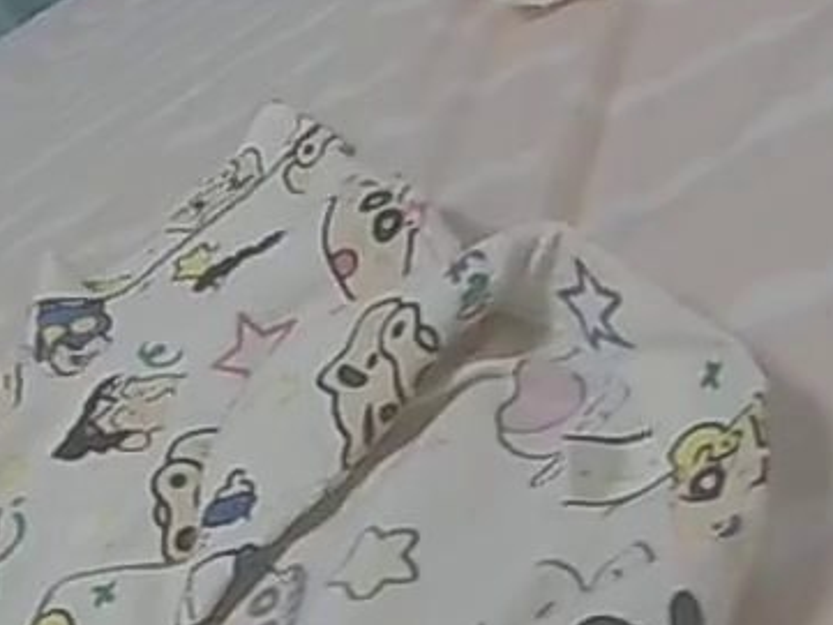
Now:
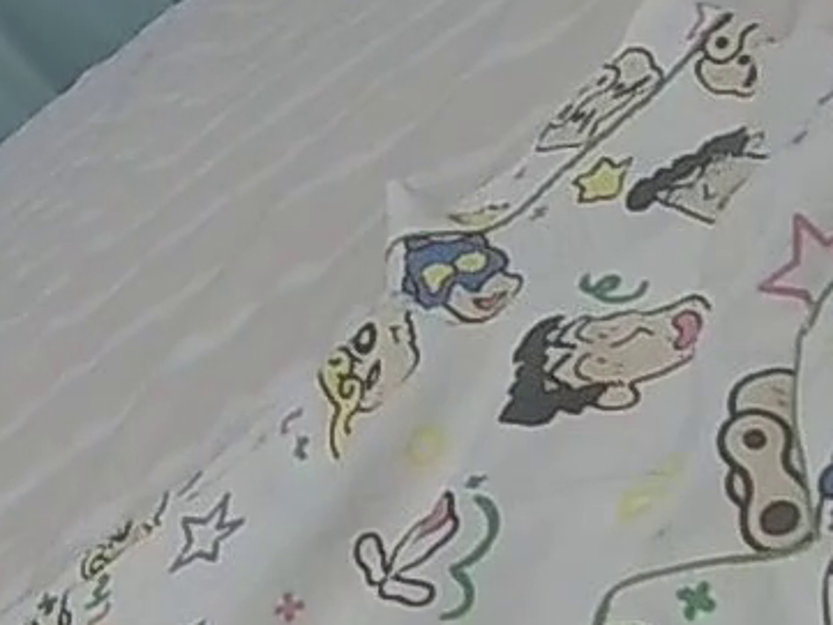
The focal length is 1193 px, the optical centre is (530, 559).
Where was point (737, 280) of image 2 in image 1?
[204, 359]
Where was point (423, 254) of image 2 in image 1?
[51, 316]
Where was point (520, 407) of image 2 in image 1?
[69, 445]
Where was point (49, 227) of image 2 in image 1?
out of view
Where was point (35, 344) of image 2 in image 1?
out of view
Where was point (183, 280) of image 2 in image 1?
out of view
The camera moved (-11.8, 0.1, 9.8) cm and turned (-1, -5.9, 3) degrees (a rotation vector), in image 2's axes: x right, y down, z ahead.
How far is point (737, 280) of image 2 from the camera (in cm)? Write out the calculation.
Match in image 1: (204, 359)
Lens distortion: small
Without the rotation = (204, 359) rotated by (1, 5.9, -3) degrees = (322, 356)
Parallax in x = 322 - 737 = -415 px
Pixels from centre = 322 - 530 = -208 px
Depth = (focal length × move right - pixels from centre × move ahead) / parallax = (1193 × (-11.8) - (-208) × 9.8) / (-415) = (-14077.4 - (-2038.4)) / (-415) = -12039 / (-415) = 29.0 cm
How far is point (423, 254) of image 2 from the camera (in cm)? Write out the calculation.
Match in image 1: (51, 316)
Lens distortion: too large to triangulate
Depth ≈ 38.6 cm
